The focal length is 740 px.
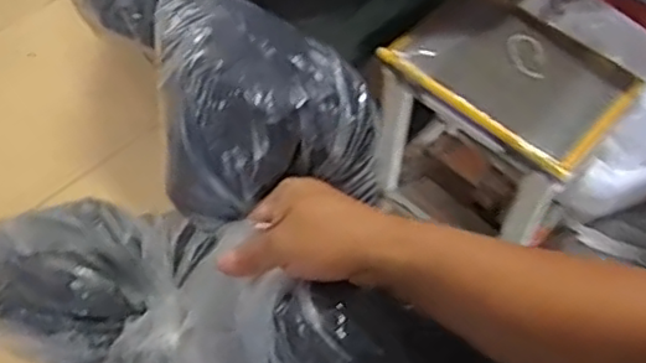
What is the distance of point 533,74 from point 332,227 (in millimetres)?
739

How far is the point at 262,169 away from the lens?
50.4 cm

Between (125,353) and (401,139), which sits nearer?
(125,353)

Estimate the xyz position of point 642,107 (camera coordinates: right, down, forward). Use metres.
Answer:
(0.499, -0.117, 1.147)

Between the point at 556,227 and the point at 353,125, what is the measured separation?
989 millimetres

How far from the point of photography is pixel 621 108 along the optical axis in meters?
1.09

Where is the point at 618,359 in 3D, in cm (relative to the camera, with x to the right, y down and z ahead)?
(17.5, 10.5, 44.6)

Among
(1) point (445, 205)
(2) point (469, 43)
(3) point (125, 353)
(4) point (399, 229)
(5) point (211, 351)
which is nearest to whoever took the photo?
(4) point (399, 229)

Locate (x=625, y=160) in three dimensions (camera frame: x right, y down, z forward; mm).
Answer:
(512, -37, 1250)

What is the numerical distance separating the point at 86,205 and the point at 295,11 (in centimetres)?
43.6

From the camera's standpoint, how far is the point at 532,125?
1.08m

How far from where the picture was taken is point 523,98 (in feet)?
3.61

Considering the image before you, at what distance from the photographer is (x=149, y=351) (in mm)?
701

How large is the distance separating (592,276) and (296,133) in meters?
0.21

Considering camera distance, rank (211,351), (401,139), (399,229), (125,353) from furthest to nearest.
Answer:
1. (401,139)
2. (125,353)
3. (211,351)
4. (399,229)

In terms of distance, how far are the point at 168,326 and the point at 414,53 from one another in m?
0.60

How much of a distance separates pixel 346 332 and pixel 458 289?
0.249 feet

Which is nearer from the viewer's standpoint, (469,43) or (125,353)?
(125,353)

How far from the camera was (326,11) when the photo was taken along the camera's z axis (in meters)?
1.10

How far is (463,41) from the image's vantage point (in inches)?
45.18

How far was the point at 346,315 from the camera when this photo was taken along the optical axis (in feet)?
1.60

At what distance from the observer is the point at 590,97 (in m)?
1.11
